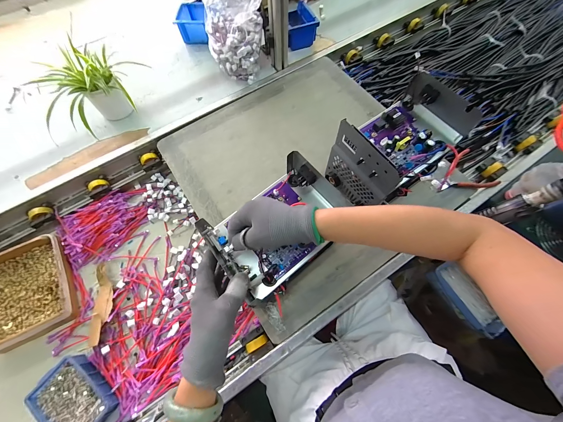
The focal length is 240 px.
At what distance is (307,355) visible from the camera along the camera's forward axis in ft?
1.851

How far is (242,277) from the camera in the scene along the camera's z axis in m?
0.315

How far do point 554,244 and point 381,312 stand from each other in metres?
0.388

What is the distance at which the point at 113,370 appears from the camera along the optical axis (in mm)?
516

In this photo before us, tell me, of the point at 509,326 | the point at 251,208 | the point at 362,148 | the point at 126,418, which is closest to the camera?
the point at 509,326

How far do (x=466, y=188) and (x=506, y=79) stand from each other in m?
0.480

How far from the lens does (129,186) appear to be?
26.34 inches

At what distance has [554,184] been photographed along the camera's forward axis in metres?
0.355

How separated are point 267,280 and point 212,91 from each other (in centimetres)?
60.3

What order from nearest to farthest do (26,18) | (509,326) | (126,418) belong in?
(509,326) → (126,418) → (26,18)

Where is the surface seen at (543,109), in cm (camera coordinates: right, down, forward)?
(76.6, -29.6, 70.2)

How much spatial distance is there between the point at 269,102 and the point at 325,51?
0.268 meters

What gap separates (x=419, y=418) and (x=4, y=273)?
2.876 feet

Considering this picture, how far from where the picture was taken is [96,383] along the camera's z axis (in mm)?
481

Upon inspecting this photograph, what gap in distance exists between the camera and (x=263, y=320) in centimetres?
49.0

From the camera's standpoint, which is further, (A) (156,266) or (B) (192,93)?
(B) (192,93)

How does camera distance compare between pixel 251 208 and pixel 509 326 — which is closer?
pixel 509 326

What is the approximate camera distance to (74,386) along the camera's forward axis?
493mm

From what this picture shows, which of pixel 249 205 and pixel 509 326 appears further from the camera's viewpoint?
pixel 249 205

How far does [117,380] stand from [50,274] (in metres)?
0.298

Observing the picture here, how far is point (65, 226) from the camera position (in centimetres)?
62.2

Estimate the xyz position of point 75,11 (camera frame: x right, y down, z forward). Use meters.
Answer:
(-0.882, -0.854, 1.025)

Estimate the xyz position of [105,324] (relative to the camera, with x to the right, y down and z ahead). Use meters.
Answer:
(-0.404, 0.259, 0.548)
